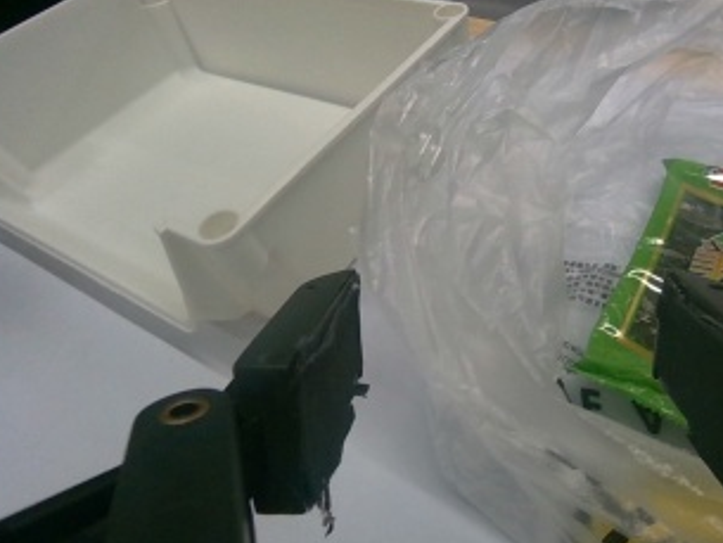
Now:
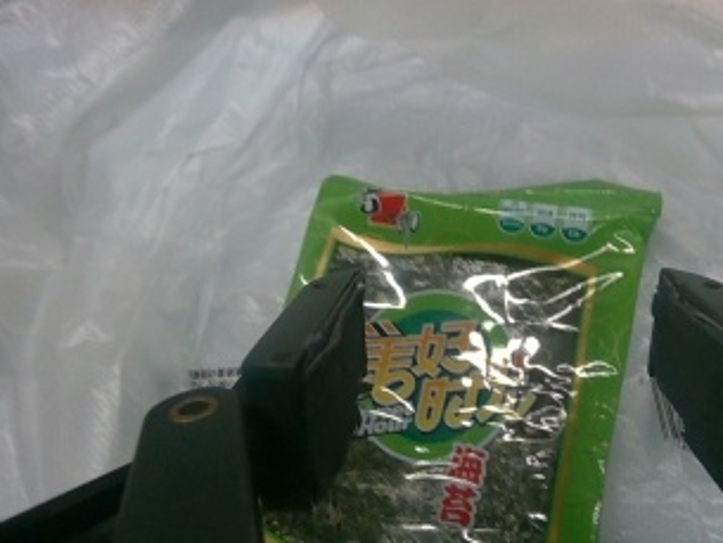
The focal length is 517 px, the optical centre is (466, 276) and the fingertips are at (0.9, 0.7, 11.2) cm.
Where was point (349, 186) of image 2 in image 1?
[692, 164]
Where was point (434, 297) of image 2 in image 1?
out of view
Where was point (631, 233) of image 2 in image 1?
out of view
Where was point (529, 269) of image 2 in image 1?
out of view
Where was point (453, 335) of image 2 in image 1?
out of view
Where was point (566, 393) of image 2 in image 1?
out of view
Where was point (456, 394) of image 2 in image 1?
out of view
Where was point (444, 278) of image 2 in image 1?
out of view
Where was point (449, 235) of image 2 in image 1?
out of view
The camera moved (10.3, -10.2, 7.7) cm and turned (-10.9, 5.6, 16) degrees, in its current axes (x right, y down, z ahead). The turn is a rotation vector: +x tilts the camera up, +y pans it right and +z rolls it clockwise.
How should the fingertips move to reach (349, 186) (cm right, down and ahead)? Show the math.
Match in image 1: (692, 164)
Lens distortion: small
Corrected for the turn = (692, 164) rotated by (10.9, -5.6, -16) degrees = (594, 8)
Disparity in x = 594 - 349 = 245 px
Pixels from centre = 594 - 466 = 128 px
Depth = (focal length * move right - pixels from centre * move ahead) / disparity = (517 * 10.3 - 128 * 7.7) / 245 = (5325.1 - 985.6) / 245 = 4339.5 / 245 = 17.7 cm
Right of the camera = (x - centre x) * depth / focal length = (349 - 466) * 17.7 / 517 = -4.0 cm
Down from the camera = (y - centre y) * depth / focal length = (186 - 276) * 17.7 / 517 = -3.1 cm
From the fingertips = (right, down, depth) - fingertips = (-4.0, -3.1, 17.7) - (0.9, 0.7, 11.2) = (-4.9, -3.8, 6.5) cm
Would closing now pinch that exact spot? no
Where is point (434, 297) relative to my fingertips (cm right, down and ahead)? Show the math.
Match in image 1: out of view, so can't triangulate
Depth by eye ~ 15.9 cm
Right of the camera = (x - centre x) * depth / focal length = (434 - 466) * 15.9 / 517 = -1.0 cm
Down from the camera = (y - centre y) * depth / focal length = (297 - 276) * 15.9 / 517 = 0.6 cm
From the fingertips = (right, down, depth) - fingertips = (-1.0, 0.6, 15.9) - (0.9, 0.7, 11.2) = (-1.9, -0.1, 4.7) cm
Would closing now pinch that exact spot? no
